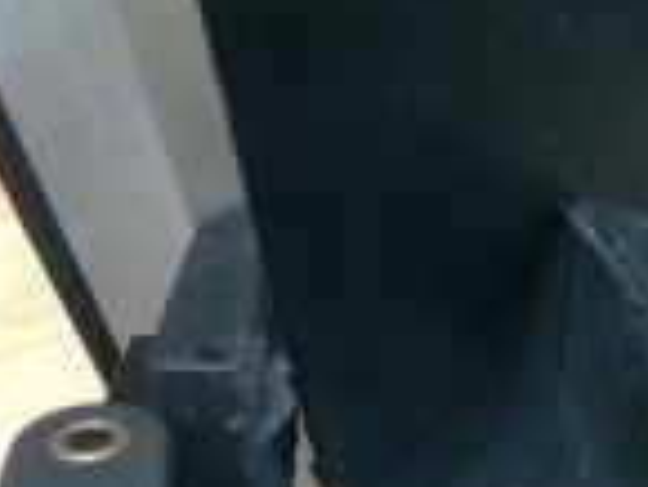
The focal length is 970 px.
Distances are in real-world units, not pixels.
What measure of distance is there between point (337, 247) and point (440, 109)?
15 millimetres

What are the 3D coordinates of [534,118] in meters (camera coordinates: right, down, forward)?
(0.021, -0.013, 0.098)

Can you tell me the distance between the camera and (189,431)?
0.241ft

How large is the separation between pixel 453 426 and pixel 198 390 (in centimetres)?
5.6

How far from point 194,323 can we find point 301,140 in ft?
0.057

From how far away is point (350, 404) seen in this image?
0.096m

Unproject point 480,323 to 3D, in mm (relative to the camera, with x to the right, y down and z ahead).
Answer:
(18, 9, 112)

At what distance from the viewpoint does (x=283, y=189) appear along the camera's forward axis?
0.253ft

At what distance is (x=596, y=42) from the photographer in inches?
3.97

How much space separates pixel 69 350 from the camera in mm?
302

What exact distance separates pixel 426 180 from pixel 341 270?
1.2cm

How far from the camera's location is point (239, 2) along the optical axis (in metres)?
0.067

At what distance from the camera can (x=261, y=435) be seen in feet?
0.254

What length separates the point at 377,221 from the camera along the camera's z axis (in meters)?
0.087

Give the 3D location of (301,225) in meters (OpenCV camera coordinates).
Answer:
(-0.002, -0.001, 0.080)

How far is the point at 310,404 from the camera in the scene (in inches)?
3.62

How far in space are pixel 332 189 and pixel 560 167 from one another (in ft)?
0.126
